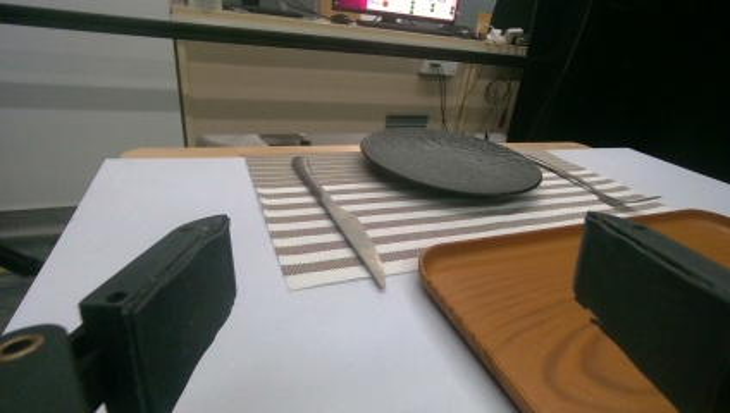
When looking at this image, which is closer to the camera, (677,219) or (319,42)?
(677,219)

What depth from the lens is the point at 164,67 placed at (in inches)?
47.22

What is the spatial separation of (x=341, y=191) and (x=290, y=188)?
50mm

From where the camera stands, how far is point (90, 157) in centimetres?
122.0

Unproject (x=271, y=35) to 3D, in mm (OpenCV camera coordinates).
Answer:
(-258, -464, 1013)

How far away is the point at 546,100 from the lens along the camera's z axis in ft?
4.854

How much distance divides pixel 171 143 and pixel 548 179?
125.2 cm

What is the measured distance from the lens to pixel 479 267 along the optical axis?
0.272m

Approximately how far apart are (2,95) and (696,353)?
1.523 meters

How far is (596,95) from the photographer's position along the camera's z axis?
1.459m

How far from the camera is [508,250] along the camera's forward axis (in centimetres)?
29.6

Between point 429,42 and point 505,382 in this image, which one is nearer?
point 505,382

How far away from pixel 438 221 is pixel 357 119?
1.299 meters

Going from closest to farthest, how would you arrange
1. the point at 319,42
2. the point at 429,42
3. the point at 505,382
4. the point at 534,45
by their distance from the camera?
1. the point at 505,382
2. the point at 319,42
3. the point at 429,42
4. the point at 534,45

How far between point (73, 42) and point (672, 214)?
144.4 cm

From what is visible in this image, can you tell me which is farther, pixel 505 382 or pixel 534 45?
pixel 534 45

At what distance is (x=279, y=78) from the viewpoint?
54.17 inches

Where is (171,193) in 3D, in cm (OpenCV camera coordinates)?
(-17.0, -1.0, 32.6)

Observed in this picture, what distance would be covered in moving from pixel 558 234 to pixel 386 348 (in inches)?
8.00

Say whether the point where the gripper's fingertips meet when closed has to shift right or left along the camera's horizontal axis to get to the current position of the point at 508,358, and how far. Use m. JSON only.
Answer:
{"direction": "right", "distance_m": 0.067}

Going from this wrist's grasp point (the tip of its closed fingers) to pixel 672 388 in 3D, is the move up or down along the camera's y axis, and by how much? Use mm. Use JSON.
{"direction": "down", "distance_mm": 26}

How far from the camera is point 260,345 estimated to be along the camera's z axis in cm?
19.2

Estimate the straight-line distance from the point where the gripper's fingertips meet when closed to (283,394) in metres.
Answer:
0.107

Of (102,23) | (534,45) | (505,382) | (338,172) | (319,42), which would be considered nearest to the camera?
(505,382)

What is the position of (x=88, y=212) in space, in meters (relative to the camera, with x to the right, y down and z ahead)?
(-0.213, 0.005, 0.284)

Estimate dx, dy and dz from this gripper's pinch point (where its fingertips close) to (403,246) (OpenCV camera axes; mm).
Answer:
(20, 25, 177)

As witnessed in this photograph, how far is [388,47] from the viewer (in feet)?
3.797
